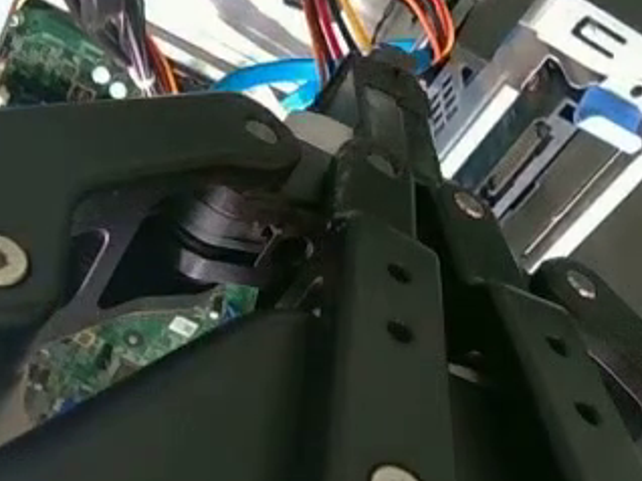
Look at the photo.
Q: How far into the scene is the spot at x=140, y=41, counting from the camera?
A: roughly 27.2 cm
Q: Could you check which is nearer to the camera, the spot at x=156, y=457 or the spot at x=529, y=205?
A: the spot at x=156, y=457
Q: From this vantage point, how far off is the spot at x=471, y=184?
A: roughly 21.9 cm
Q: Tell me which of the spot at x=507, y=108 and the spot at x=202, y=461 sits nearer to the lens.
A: the spot at x=202, y=461
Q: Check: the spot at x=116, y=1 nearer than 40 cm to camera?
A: yes
